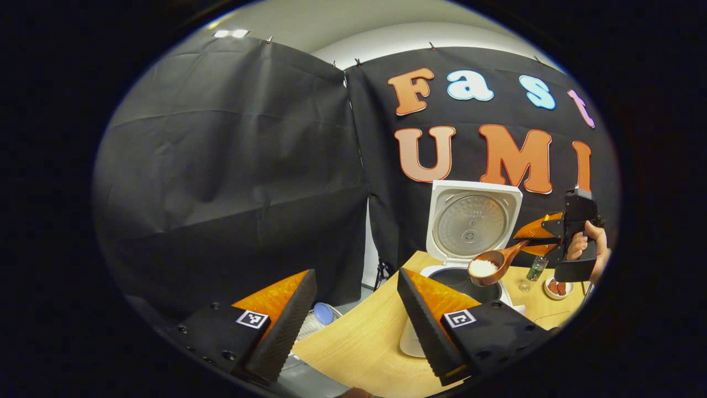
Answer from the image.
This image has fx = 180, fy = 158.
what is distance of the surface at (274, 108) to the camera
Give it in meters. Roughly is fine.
Its depth is about 0.60 m.
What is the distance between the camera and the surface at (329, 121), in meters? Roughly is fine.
It's 0.89 m away.
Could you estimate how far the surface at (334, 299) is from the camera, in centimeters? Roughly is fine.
Close to 110 cm.
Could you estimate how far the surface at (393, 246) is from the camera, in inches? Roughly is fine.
It's 47 in away.
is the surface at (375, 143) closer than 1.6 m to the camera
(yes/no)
Yes
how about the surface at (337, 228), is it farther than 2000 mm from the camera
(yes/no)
No
